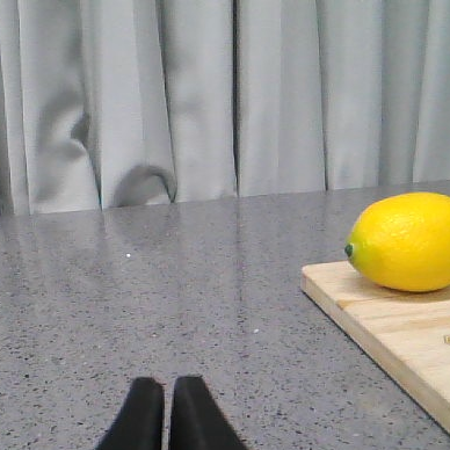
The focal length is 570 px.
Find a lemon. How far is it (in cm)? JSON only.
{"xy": [414, 242], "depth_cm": 34.2}
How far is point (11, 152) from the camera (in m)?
0.70
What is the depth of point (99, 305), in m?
0.43
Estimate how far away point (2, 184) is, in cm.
72.0
